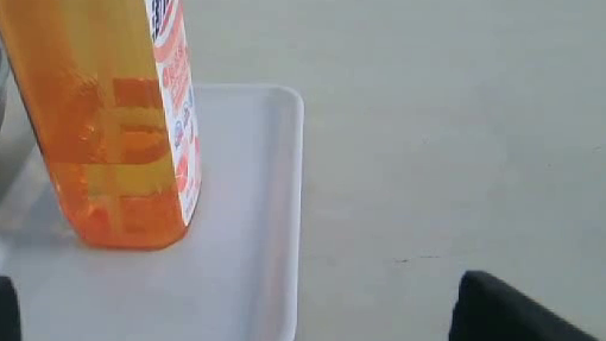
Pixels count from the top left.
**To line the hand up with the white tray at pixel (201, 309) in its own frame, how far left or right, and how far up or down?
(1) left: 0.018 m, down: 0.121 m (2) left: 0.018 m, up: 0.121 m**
1

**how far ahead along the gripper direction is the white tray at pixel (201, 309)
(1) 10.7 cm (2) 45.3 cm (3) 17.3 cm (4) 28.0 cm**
3

